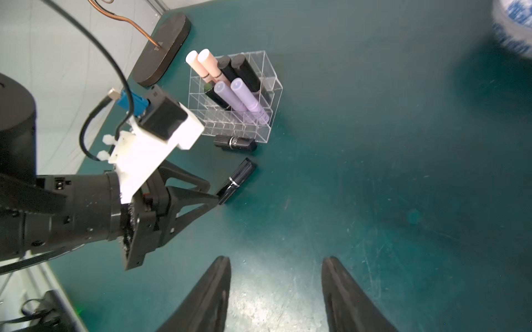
In image coordinates, the gripper lies on the following side of the lilac tube seen at (x=239, y=87): right.
Looking at the gripper, you'd find the organizer seen at (x=241, y=127) off to the left in this shot.
